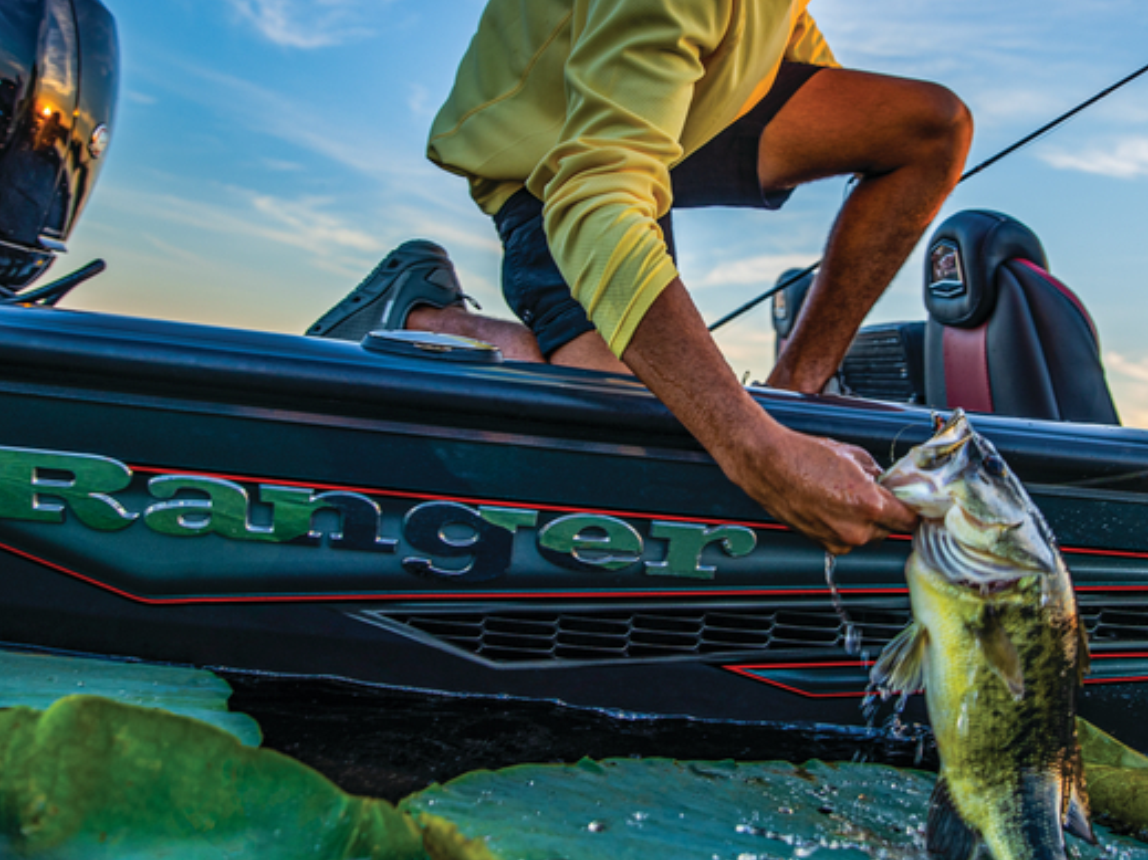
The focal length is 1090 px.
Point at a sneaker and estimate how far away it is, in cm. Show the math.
Location: (394, 292)
Opposite edges: (304, 332), (452, 266)
Apparent span = √((452 − 304)² + (332 − 266)²) = 162 px
Real span ≈ 22.3 cm
Distance from the camera = focal length × real span / apparent span = 1090 × 22.3 / 162 = 150.0 cm
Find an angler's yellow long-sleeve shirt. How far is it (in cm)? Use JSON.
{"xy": [631, 49], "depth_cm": 116.8}
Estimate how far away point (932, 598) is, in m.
0.97
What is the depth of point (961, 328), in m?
1.86
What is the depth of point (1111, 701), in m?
1.25
